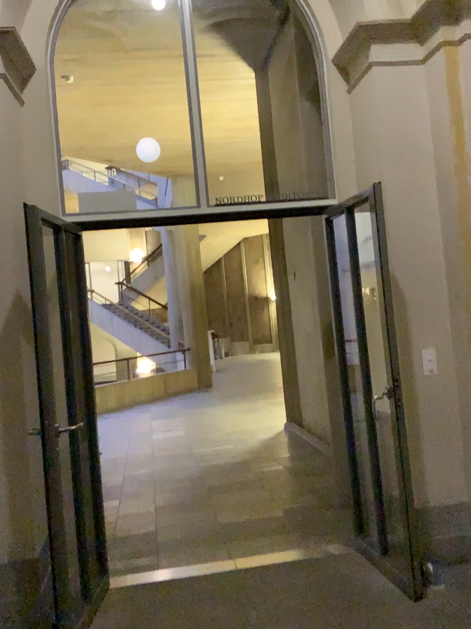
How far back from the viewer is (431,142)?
12.0 ft

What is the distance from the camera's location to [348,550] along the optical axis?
399cm

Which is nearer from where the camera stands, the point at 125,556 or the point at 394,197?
the point at 394,197

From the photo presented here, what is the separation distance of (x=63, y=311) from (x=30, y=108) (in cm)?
122

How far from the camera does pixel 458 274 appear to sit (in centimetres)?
367

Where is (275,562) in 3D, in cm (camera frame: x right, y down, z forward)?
(23, 145, 392)

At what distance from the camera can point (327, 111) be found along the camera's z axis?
4571 mm

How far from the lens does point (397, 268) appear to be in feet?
12.4

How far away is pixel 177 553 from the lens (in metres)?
4.19

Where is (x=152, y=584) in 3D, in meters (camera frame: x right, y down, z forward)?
(-0.47, 1.53, 3.81)

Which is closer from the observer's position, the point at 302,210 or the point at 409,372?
the point at 409,372

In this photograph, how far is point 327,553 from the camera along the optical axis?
397 cm

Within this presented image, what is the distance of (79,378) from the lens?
11.4ft

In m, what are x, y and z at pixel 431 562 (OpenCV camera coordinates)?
(1.10, 1.38, 3.73)

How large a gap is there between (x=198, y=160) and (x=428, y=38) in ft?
4.97

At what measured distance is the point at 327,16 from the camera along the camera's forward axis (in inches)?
161

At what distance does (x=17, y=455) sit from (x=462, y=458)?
240 centimetres

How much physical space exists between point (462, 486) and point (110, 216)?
258cm

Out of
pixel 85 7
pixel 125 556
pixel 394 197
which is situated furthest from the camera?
pixel 85 7

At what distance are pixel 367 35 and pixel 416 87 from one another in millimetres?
471

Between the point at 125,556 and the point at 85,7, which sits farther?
the point at 85,7

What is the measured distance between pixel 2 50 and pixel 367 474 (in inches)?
125

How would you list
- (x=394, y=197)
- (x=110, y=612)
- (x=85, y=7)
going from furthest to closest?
(x=85, y=7), (x=394, y=197), (x=110, y=612)
